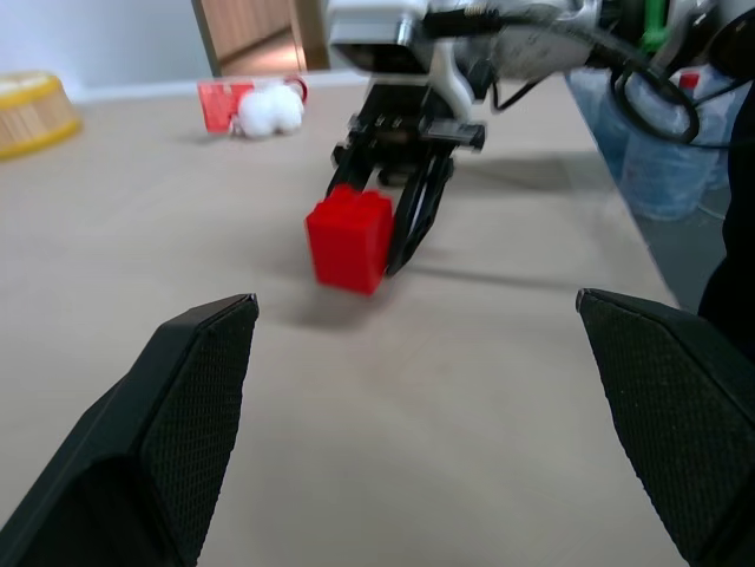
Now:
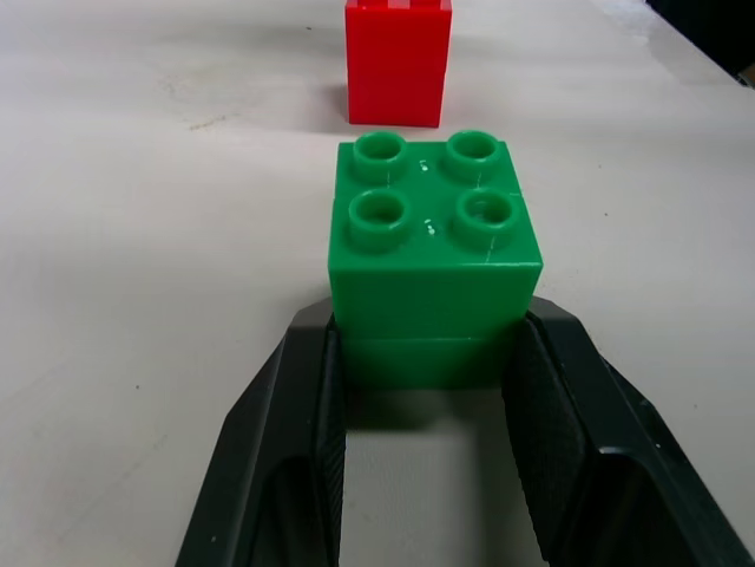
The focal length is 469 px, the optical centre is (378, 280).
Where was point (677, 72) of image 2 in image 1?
[625, 278]
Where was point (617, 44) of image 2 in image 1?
[586, 249]
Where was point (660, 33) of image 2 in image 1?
[628, 239]
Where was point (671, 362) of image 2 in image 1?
[484, 518]
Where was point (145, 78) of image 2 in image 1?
[242, 273]
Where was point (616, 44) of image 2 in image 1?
[585, 249]
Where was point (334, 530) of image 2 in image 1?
on the gripper
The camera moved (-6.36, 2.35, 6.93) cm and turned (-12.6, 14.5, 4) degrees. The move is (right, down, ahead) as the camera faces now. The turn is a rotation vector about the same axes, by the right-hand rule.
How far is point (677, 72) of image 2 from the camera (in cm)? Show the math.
In image 1: (625, 278)
Lens distortion: small
Corrected for the turn = (625, 278) rotated by (12.6, -14.5, -4) degrees = (489, 165)
Parallax in x = 489 - 677 = -188 px
Pixels from centre = 489 - 378 = 111 px
Depth = (focal length * move right - pixels from centre * move ahead) / parallax = (469 * (-6.36) - 111 * 6.93) / (-188) = (-2982.84 - 769.23) / (-188) = -3752.07 / (-188) = 20.0 cm
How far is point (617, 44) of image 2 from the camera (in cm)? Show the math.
In image 1: (586, 249)
Lens distortion: small
Corrected for the turn = (586, 249) rotated by (12.6, -14.5, -4) degrees = (455, 138)
Parallax in x = 455 - 617 = -162 px
Pixels from centre = 455 - 378 = 77 px
Depth = (focal length * move right - pixels from centre * move ahead) / parallax = (469 * (-6.36) - 77 * 6.93) / (-162) = (-2982.84 - 533.61) / (-162) = -3516.45 / (-162) = 21.7 cm
